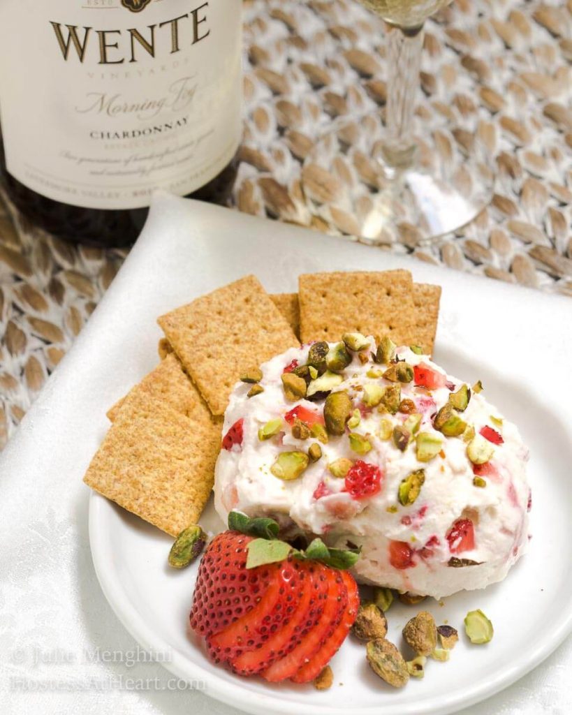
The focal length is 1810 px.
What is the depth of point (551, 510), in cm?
53.0
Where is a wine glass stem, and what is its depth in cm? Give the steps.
Pixel: (401, 94)
Endpoints: (397, 169), (404, 27)
Apparent size = √((404 − 397)² + (169 − 27)²) = 142 px
Physical size ≈ 5.1 cm
Depth = focal length × physical size ÷ apparent size = 1810 × 5.1 ÷ 142 = 65.0 cm
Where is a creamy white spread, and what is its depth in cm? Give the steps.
Pixel: (394, 465)
Endpoints: (223, 428), (528, 531)
Apparent size = √((528 − 223)² + (531 − 428)²) = 322 px
Physical size ≈ 8.8 cm
Depth = focal length × physical size ÷ apparent size = 1810 × 8.8 ÷ 322 = 49.5 cm
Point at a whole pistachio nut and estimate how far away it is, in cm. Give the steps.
Pixel: (387, 662)
Endpoints: (370, 641), (404, 684)
Apparent size = √((404 − 370)² + (684 − 641)²) = 55 px
Physical size ≈ 1.5 cm
Depth = focal length × physical size ÷ apparent size = 1810 × 1.5 ÷ 55 = 49.4 cm
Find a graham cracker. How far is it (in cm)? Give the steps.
Pixel: (156, 463)
Endpoints: (123, 401), (191, 523)
Apparent size = √((191 − 123)² + (523 − 401)²) = 140 px
Physical size ≈ 4.1 cm
Depth = focal length × physical size ÷ apparent size = 1810 × 4.1 ÷ 140 = 53.0 cm
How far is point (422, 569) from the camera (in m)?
0.494
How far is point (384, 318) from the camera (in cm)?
55.9
